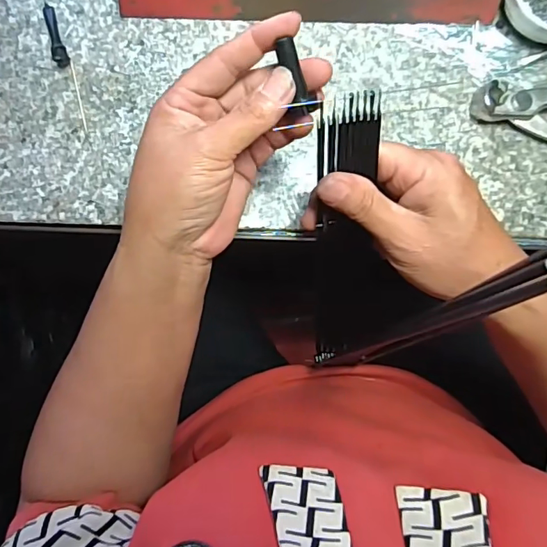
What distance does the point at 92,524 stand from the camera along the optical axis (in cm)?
25.8

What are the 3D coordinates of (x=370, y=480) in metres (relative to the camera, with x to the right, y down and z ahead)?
(0.049, 0.110, 0.273)

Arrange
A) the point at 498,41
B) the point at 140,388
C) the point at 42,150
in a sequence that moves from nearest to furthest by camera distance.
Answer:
1. the point at 140,388
2. the point at 42,150
3. the point at 498,41

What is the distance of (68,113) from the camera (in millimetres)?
328

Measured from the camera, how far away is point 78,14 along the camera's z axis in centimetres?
33.4

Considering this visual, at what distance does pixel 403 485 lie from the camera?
270 millimetres

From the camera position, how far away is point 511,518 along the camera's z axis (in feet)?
0.816

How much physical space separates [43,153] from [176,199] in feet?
0.519

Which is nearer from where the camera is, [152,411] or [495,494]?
[495,494]

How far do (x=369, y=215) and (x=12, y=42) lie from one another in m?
0.284

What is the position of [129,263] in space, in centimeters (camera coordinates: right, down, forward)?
(-7.6, -0.6, 24.5)

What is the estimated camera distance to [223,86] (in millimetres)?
251

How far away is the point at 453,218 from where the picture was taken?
26.1cm

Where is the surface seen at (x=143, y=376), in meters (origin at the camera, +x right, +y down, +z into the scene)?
(-0.076, 0.059, 0.275)

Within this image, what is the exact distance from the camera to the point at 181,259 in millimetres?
254

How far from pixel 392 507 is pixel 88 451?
6.92 inches

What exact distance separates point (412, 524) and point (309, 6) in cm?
32.5

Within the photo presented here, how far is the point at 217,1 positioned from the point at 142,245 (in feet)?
0.654

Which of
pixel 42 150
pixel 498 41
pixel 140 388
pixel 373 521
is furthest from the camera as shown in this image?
pixel 498 41

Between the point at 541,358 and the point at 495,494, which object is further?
the point at 541,358

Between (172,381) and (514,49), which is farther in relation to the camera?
(514,49)

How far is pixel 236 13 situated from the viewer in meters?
0.337

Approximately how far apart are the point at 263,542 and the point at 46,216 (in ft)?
0.799
